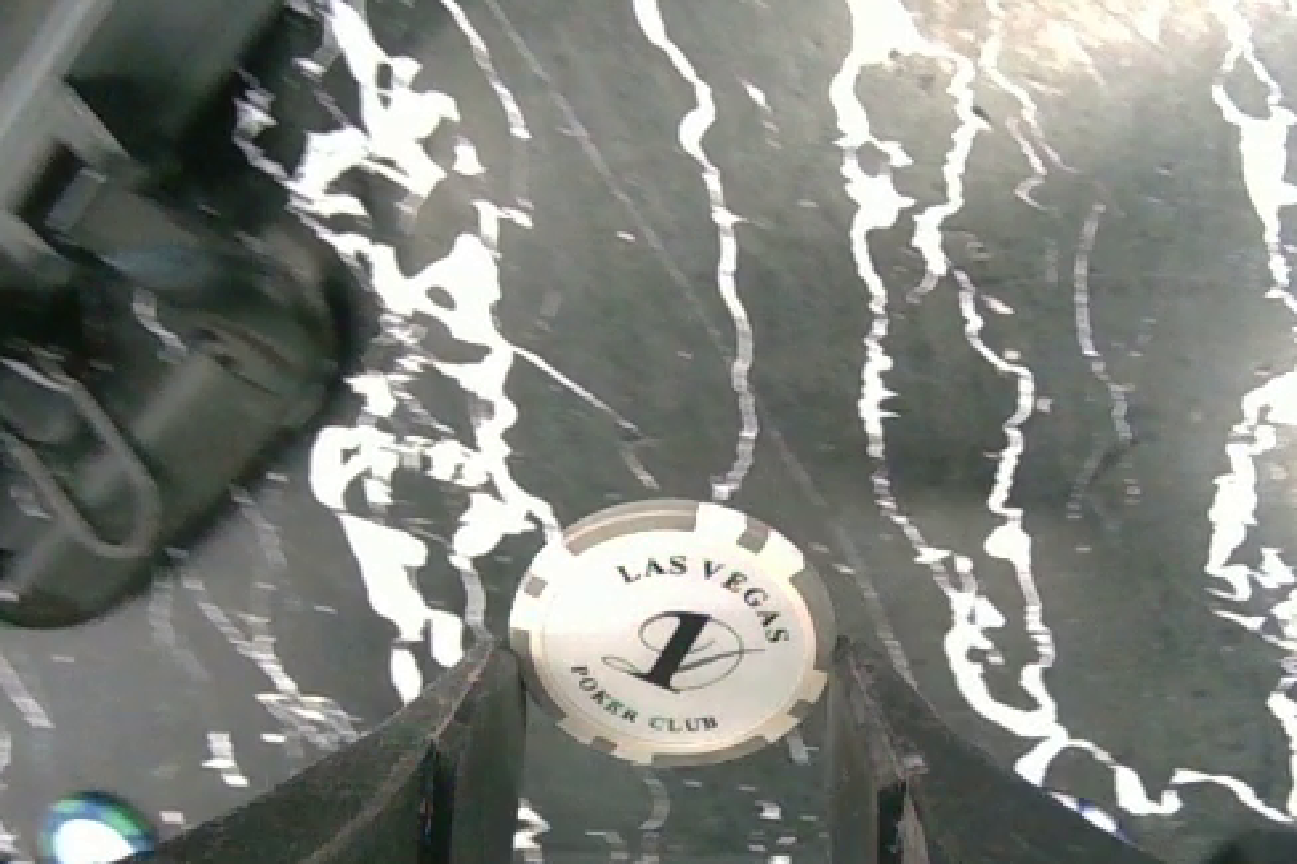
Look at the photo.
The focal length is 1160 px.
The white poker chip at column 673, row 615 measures 1.6 inches across.
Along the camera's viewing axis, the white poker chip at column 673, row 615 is 5.6 inches out.
